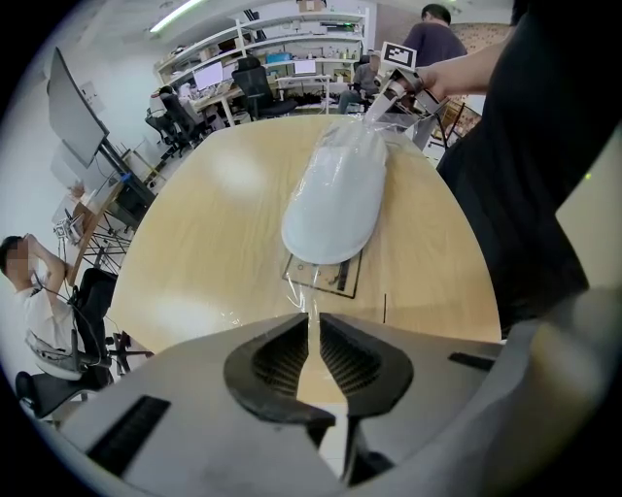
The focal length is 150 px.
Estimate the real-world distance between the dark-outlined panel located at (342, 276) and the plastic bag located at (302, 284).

It comes to 41 millimetres.

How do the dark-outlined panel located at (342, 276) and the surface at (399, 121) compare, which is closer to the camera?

The dark-outlined panel located at (342, 276) is nearer.

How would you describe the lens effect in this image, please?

Strong fisheye distortion with dark corners.

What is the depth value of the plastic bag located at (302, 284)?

Approximately 143 millimetres.

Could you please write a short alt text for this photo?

A wide-angle gripper view of a white item in clear plastic on a wooden table, with people in the office around it.

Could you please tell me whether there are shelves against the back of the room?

Yes, there are white shelves at the back of the room.

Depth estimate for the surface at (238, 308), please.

I'd say 134 millimetres.

